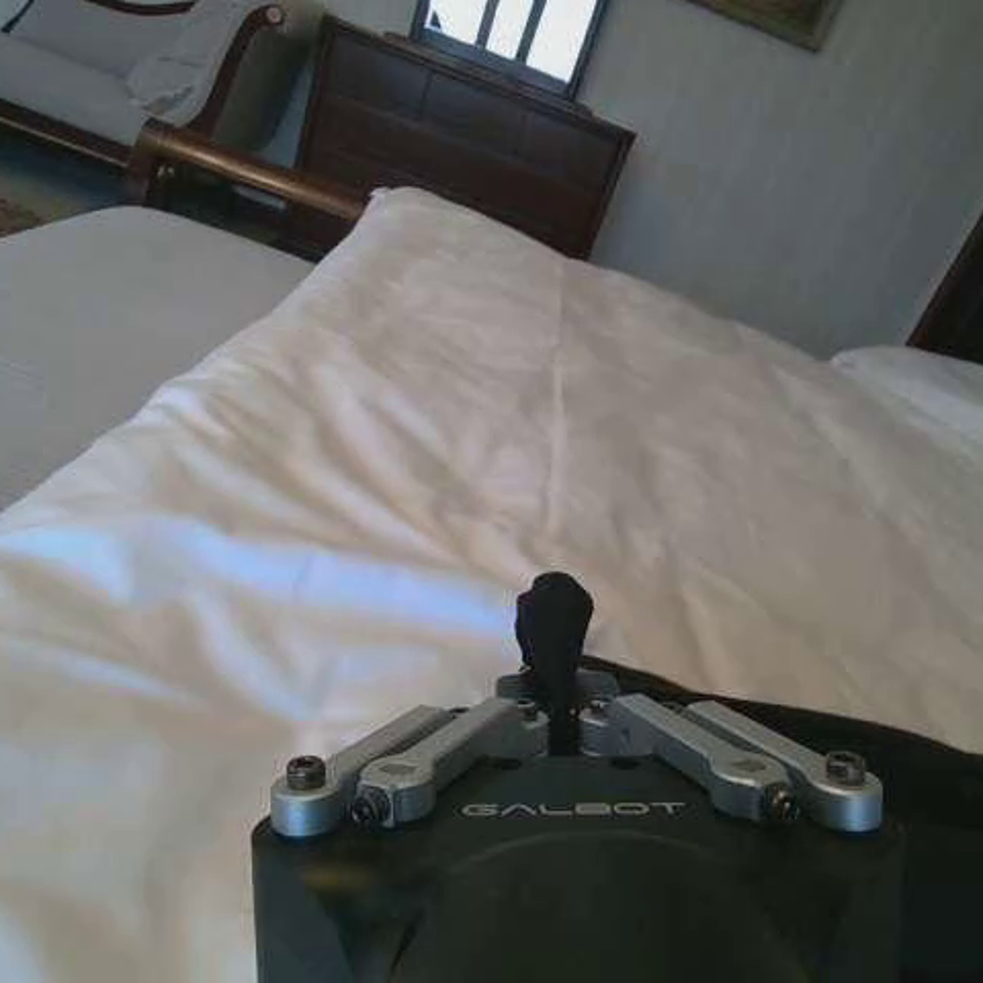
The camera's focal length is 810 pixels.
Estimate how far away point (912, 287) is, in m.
3.570
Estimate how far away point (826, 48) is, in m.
3.174
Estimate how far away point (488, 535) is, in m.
0.507
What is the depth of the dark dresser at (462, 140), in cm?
291.1
